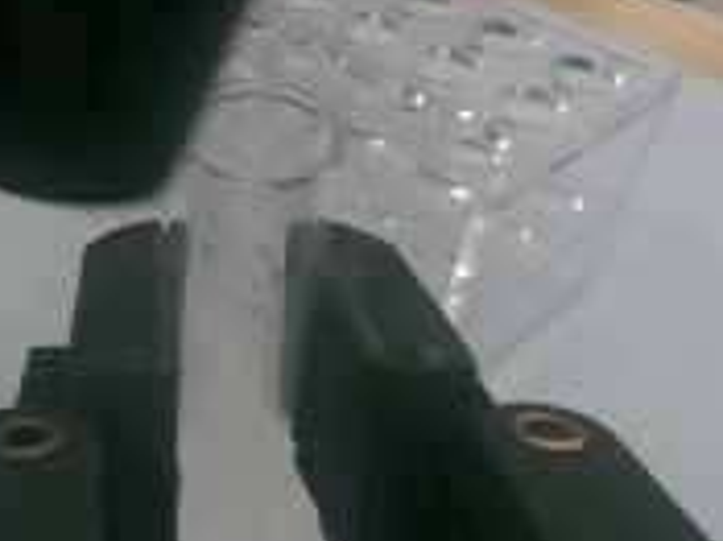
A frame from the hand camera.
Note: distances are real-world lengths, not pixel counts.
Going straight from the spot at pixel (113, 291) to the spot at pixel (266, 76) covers 143 mm.
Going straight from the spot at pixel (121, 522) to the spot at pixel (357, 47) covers 179 mm.
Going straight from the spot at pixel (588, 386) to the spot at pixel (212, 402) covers 185 mm.
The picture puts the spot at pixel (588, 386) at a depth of 259 mm.
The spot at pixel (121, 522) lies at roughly 77 mm from the camera.
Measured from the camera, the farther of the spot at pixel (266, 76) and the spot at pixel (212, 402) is the spot at pixel (266, 76).
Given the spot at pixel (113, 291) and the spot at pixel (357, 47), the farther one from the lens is the spot at pixel (357, 47).
